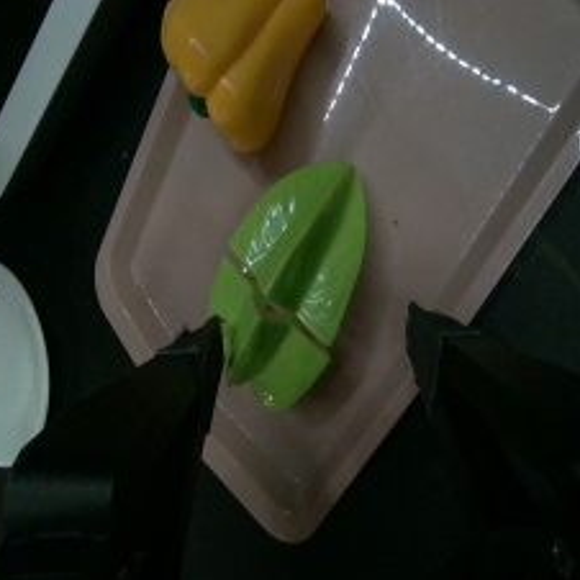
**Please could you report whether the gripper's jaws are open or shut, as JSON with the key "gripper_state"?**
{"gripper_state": "open"}

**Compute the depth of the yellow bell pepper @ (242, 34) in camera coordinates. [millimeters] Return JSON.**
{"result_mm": 136}

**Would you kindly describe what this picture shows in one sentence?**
Two dark gripper fingers are open over a pinkish-beige tray holding a glossy green toy fruit or vegetable with a split across it and a yellow toy pepper, with part of a round white object at the left.

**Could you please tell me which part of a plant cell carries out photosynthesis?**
The chloroplast

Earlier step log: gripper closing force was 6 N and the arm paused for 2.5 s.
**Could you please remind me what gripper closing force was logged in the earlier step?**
6 N

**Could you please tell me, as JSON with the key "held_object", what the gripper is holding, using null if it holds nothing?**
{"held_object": null}

